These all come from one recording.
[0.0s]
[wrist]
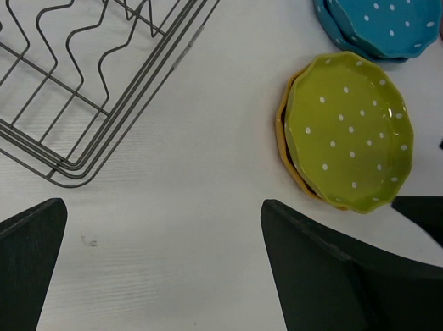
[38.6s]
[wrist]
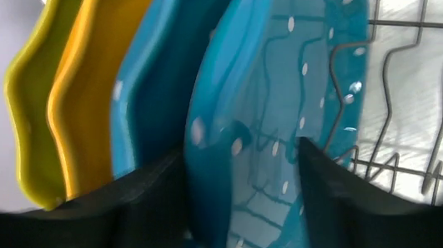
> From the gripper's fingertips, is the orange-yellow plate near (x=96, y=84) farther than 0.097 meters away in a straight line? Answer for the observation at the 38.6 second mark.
no
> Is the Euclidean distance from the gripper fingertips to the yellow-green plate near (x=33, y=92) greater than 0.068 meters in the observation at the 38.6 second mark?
yes
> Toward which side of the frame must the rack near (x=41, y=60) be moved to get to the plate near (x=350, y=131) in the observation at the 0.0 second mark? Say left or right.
right
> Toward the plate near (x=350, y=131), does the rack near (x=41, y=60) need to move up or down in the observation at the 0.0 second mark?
down
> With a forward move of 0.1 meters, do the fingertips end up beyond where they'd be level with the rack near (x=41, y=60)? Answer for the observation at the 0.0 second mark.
no
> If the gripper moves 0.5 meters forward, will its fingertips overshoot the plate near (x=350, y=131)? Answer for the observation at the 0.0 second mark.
yes
